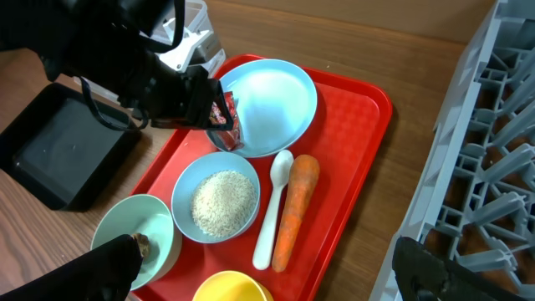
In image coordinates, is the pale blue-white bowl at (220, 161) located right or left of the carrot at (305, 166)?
Left
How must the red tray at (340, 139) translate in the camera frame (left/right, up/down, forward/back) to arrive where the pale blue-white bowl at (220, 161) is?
Left 17 centimetres, down 3 centimetres, back 1 centimetre
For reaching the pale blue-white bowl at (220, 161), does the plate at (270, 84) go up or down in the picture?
Down
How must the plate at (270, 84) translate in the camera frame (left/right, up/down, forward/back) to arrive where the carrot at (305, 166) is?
Right 4 centimetres, down 13 centimetres, back 12 centimetres
